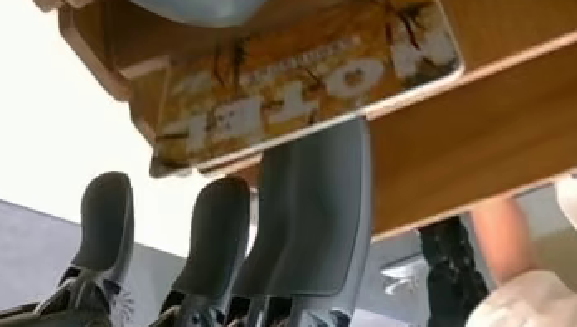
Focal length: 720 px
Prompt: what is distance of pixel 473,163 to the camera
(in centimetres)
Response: 18.2

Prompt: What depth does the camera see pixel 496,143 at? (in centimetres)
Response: 18.2

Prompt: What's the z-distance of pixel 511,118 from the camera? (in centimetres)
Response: 18.2

